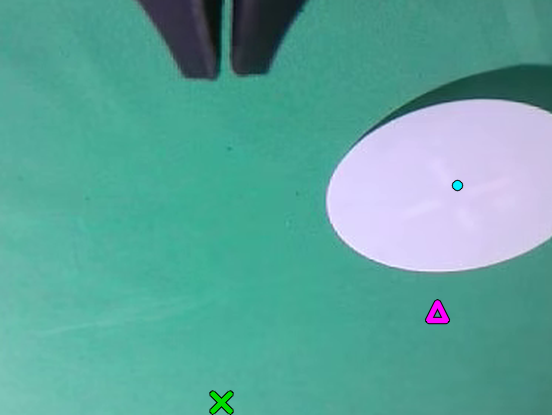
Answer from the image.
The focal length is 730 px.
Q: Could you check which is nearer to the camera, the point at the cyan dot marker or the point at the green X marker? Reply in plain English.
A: Pretty sure it's the point at the cyan dot marker.
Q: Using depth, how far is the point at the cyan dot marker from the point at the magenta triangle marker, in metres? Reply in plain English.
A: My estimate is 0.126 metres.
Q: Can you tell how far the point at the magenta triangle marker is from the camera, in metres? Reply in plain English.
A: Maybe 0.447 metres.
